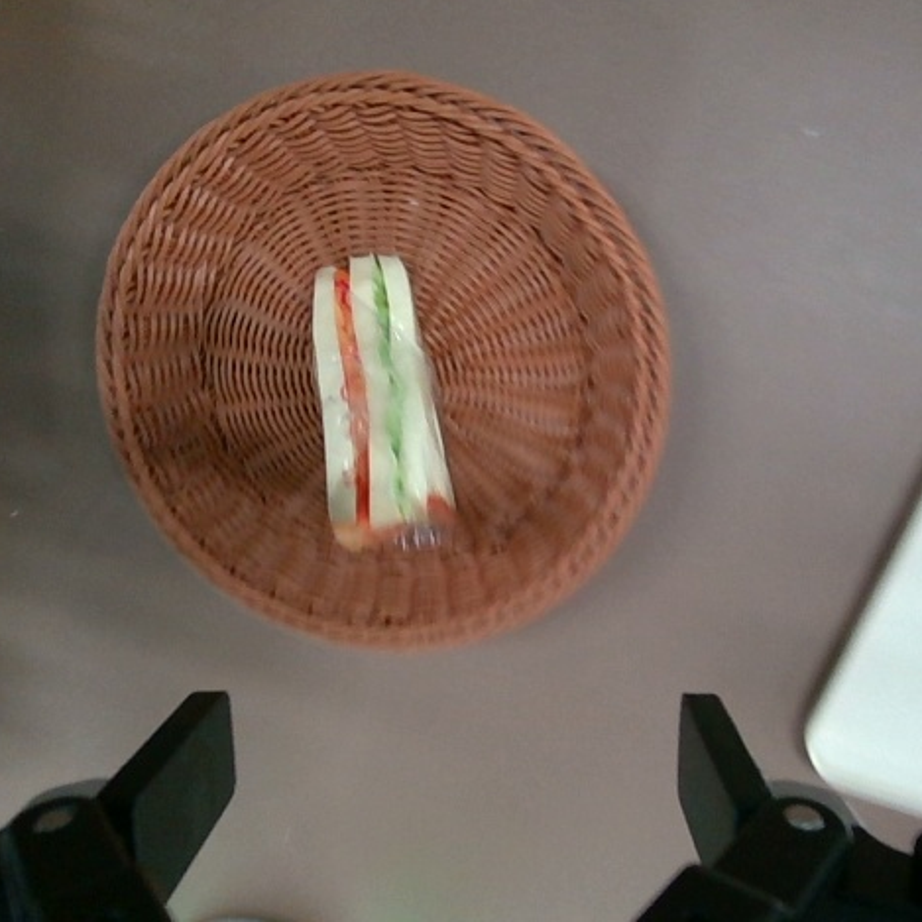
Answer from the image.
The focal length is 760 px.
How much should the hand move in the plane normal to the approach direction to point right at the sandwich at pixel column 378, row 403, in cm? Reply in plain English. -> In the gripper frame, pointing the fingers straight at the sandwich at pixel column 378, row 403 calls for a shift of 5.1cm to the left and 4.6cm up.
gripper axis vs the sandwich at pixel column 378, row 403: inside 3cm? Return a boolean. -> False
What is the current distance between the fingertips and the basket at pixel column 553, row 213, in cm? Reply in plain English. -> From the fingertips, the distance to the basket at pixel column 553, row 213 comes to 27.6cm.
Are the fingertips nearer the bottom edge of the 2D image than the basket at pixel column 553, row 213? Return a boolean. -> True.
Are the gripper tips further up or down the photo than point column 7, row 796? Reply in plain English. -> In the photo, the gripper tips appear further up.
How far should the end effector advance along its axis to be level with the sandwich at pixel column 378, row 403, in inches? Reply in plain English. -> The along-axis distance from the fingertips to the sandwich at pixel column 378, row 403 works out to 7.8in.
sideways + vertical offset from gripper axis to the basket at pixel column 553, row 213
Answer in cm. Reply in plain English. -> The sideways and vertical offset from the gripper's axis to the basket at pixel column 553, row 213 is 3.1cm to the right and 13.7cm up.
